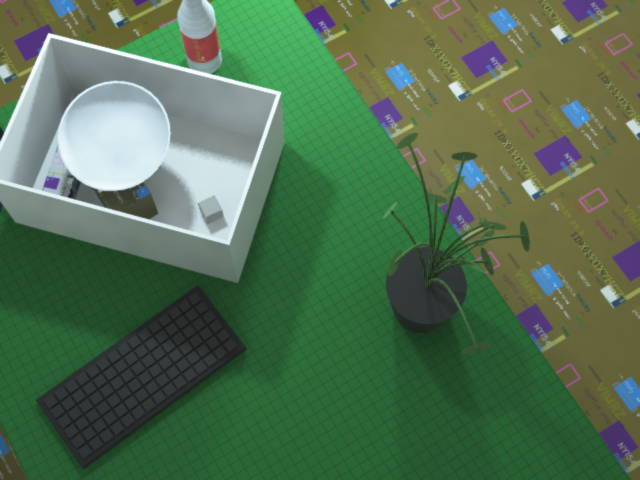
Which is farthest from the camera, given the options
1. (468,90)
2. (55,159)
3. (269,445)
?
(468,90)

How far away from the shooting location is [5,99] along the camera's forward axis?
2506 millimetres

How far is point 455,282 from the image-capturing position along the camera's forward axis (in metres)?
1.535

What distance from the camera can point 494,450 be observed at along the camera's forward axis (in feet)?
5.097

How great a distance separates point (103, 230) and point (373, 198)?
1.440ft

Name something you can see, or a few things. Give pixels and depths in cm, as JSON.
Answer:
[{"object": "keyboard", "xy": [140, 376], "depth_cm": 157.6}]

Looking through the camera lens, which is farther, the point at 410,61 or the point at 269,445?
the point at 410,61

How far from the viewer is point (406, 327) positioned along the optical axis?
5.263ft

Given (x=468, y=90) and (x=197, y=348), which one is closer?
(x=197, y=348)

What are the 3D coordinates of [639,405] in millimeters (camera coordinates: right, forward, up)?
(691, 2237, -358)

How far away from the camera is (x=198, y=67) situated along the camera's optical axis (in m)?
1.765

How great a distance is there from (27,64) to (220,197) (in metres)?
1.071

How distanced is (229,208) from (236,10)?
0.383 meters

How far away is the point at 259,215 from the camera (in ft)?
5.524

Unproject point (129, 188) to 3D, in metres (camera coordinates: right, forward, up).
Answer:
(-0.297, 1.614, 0.080)

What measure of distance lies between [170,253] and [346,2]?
121.6 cm

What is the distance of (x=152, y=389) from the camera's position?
1569mm

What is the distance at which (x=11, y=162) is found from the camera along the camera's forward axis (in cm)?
159.5
